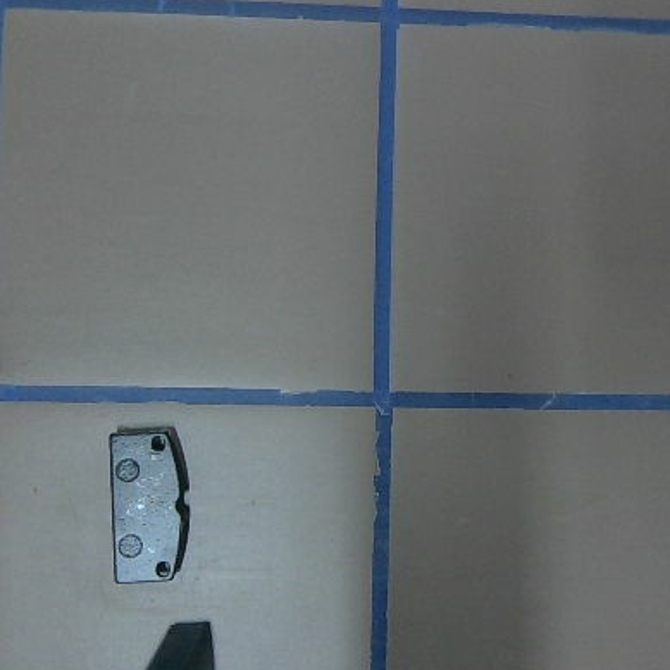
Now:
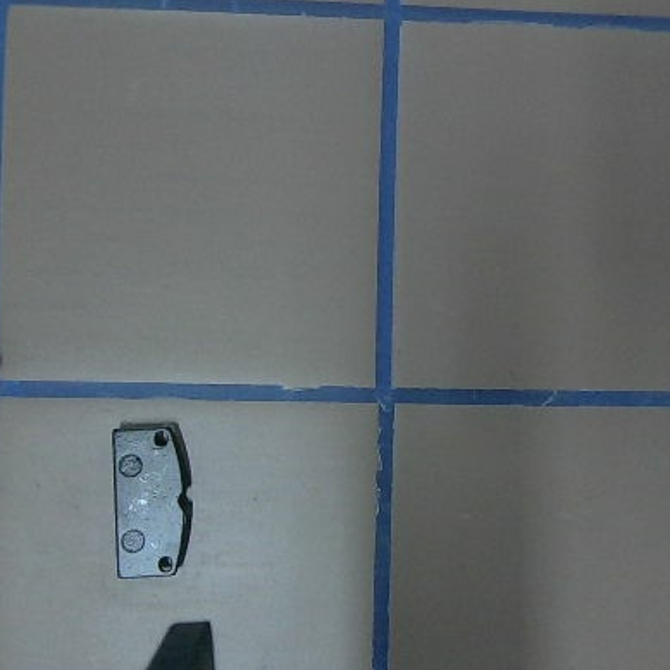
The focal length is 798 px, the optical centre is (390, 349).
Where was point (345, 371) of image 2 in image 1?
[343, 375]
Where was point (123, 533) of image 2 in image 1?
[120, 538]
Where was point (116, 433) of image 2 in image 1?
[113, 437]
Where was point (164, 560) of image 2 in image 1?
[161, 565]
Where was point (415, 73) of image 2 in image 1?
[413, 76]
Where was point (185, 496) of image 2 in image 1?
[182, 501]
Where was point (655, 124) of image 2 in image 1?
[653, 127]
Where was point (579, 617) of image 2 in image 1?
[578, 621]
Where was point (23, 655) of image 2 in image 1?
[20, 660]
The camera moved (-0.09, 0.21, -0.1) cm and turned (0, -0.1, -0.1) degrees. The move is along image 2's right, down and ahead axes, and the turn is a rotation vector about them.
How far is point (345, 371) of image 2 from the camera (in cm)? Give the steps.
Match in image 1: (343, 375)
Lens distortion: small
Corrected for the turn = (343, 375) rotated by (0, 0.1, 0.1) degrees = (344, 375)
Disparity in y = 375 − 371 = 4 px, too small to triangulate
Depth ≈ 49.3 cm
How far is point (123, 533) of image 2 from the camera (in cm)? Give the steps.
Match in image 1: (120, 538)
Lens distortion: small
Corrected for the turn = (120, 538) rotated by (0, 0.1, 0.1) degrees = (121, 537)
Disparity in y = 537 − 533 = 4 px, too small to triangulate
Depth ≈ 47.5 cm
